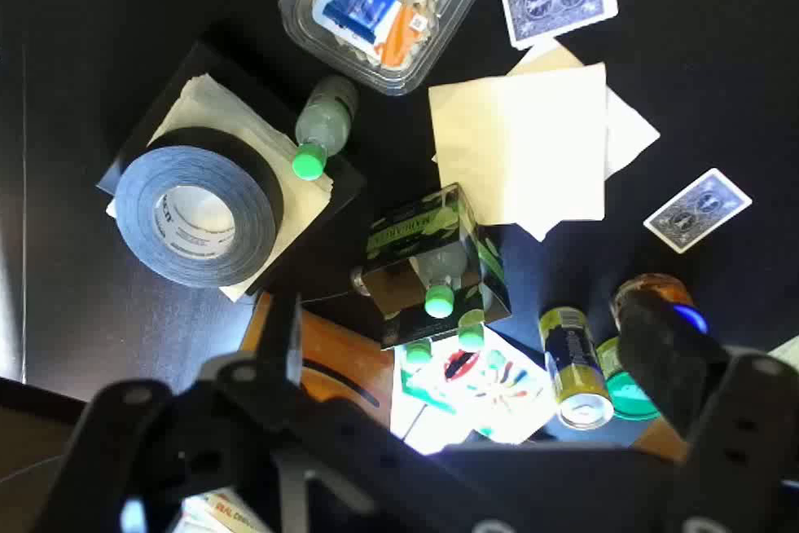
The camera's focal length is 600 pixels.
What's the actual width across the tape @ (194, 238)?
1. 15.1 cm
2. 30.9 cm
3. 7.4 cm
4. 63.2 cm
1
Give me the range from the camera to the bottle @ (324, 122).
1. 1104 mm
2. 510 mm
2
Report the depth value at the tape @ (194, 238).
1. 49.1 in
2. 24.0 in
2
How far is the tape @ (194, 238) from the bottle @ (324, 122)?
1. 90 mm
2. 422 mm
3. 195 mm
3
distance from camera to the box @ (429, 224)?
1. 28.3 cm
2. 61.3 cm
2
